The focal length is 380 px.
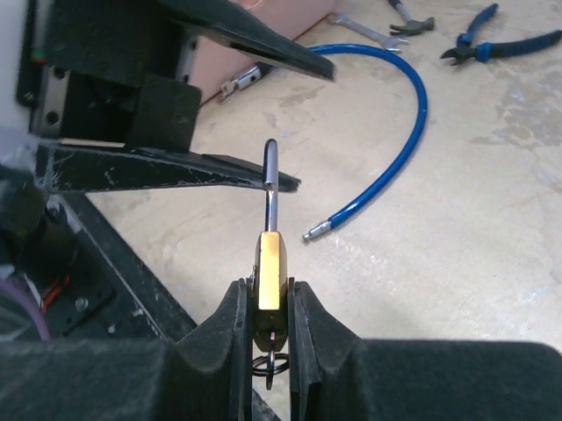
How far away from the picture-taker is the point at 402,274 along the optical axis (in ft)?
1.22

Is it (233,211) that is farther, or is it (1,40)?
(233,211)

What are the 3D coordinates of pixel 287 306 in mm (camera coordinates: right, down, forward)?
(2, 31, 123)

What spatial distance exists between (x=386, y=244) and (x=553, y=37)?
14.92 inches

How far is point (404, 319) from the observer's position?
346mm

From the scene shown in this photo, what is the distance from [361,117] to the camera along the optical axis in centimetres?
51.3

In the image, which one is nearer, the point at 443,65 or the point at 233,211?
the point at 233,211

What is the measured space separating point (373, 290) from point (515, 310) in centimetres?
12.2

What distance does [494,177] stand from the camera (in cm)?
41.3

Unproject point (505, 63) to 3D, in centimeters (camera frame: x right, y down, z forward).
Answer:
(30.2, -19.8, 51.3)

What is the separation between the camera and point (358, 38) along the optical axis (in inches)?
24.59

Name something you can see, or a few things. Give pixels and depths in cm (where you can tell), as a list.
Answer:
- key [271, 365]
- padlock [271, 263]: 13.0 cm

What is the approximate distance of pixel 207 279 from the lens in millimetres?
418

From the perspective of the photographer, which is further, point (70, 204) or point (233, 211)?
point (70, 204)

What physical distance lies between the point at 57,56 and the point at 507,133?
1.506ft

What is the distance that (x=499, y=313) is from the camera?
0.33 meters

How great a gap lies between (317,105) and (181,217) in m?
0.25

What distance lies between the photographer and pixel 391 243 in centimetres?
39.4
